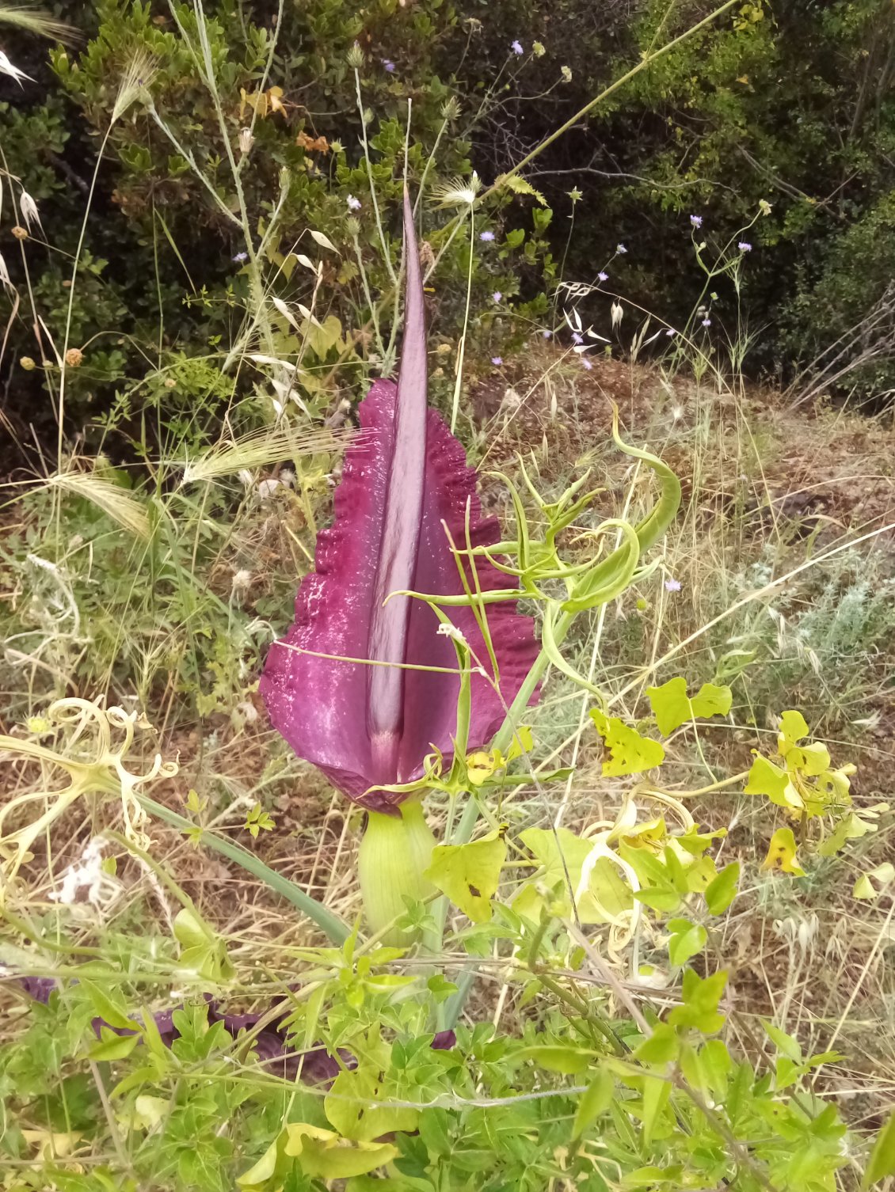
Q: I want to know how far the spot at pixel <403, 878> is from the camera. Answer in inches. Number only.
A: 23.9
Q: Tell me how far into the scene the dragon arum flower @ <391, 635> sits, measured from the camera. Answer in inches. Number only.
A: 25.4
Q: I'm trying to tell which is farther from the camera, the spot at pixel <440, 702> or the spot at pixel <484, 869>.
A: spot at pixel <440, 702>
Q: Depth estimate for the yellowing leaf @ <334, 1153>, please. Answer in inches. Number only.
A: 18.6
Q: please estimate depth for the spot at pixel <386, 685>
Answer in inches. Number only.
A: 25.3
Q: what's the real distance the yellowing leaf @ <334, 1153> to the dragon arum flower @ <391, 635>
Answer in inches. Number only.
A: 11.0
